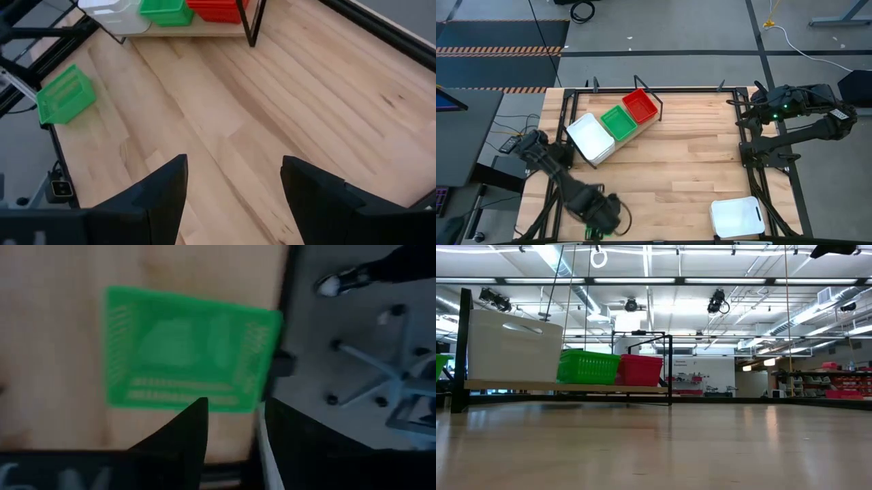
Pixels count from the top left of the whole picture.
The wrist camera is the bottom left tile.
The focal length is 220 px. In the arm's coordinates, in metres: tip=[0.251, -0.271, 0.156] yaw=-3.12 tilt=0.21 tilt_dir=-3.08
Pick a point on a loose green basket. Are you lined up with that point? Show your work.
Loose green basket: pixel (190, 347)
Going straight down, the gripper lands at: (199, 340)
Offset right in the image ≈ -0.011 m
Offset up in the image ≈ -0.008 m
Image right, in the arm's axes = (cos(yaw), sin(yaw)) = (cos(-3.12), sin(-3.12)) = (-1.000, -0.022)
Image up, in the arm's axes = (-sin(yaw), cos(yaw)) = (0.022, -1.000)
Move = offset right · image right + offset up · image up = -0.011 · (-1.000, -0.022) + (-0.008) · (0.022, -1.000) = (0.011, 0.008) m
Target = tip + move = (0.251, -0.271) + (0.011, 0.008) = (0.262, -0.263) m
Length of the move = √(0.011² + 0.008²) = 0.014 m
Lined up (within 0.02 m)? 0.014 < 0.02, so yes
